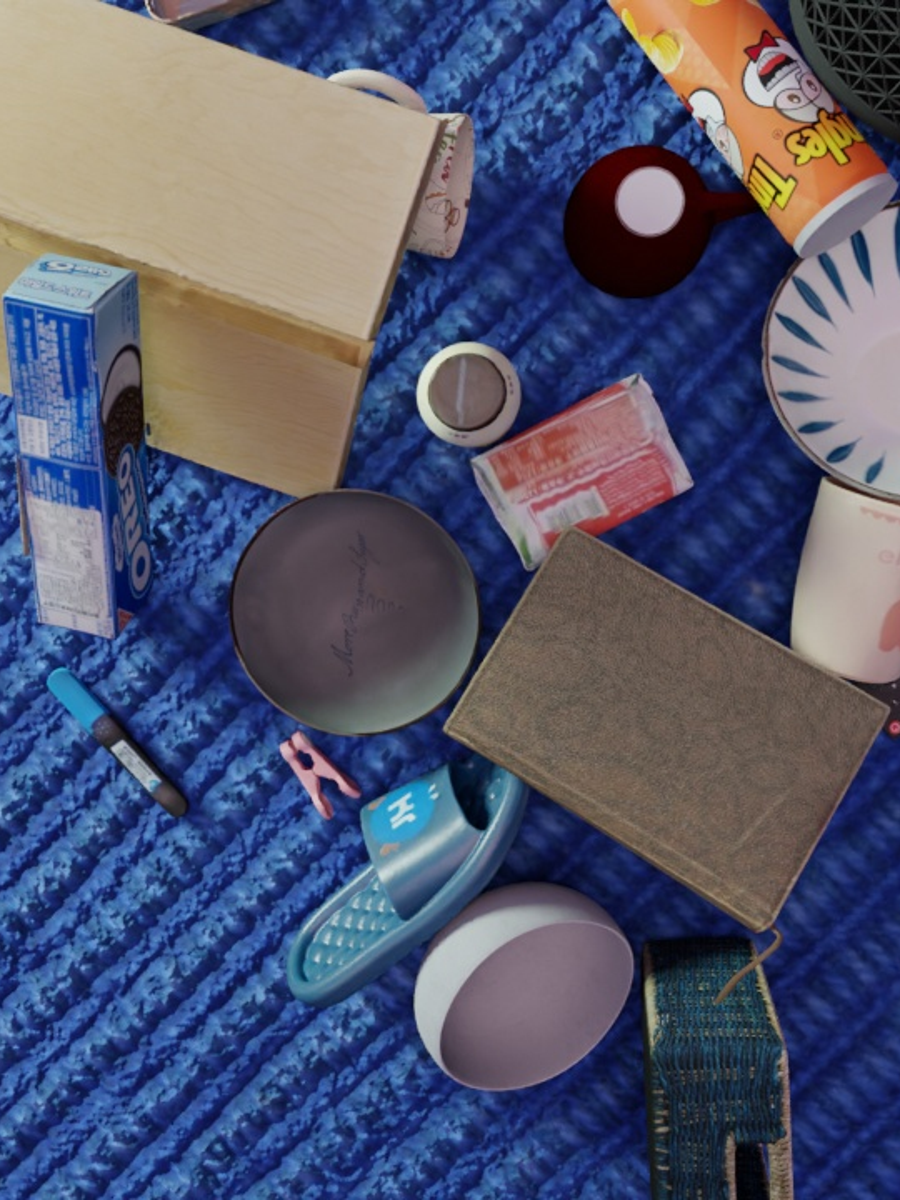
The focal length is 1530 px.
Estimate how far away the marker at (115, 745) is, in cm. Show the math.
Edge pixels: (52, 671), (184, 814)
Physical size parallel to the image plane ≈ 12.4 cm
Size in pixels = √((184 − 52)² + (814 − 671)²) = 195 px
Depth = focal length × physical size ÷ size in pixels = 1530 × 12.4 ÷ 195 = 97.3 cm
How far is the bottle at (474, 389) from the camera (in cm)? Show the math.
Edge pixels: (415, 394), (521, 394)
Physical size parallel to the image plane ≈ 6.0 cm
Size in pixels = 521 − 415 = 106 px
Depth = focal length × physical size ÷ size in pixels = 1530 × 6.0 ÷ 106 = 86.6 cm
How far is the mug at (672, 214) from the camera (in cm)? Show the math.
Edge pixels: (580, 274), (695, 169)
Physical size parallel to the image plane ≈ 8.9 cm
Size in pixels = √((695 − 580)² + (274 − 169)²) = 156 px
Depth = focal length × physical size ÷ size in pixels = 1530 × 8.9 ÷ 156 = 87.3 cm
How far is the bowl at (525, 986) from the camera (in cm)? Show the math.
Edge pixels: (415, 986), (631, 986)
Physical size parallel to the image plane ≈ 13.0 cm
Size in pixels = 631 − 415 = 216 px
Depth = focal length × physical size ÷ size in pixels = 1530 × 13.0 ÷ 216 = 92.1 cm
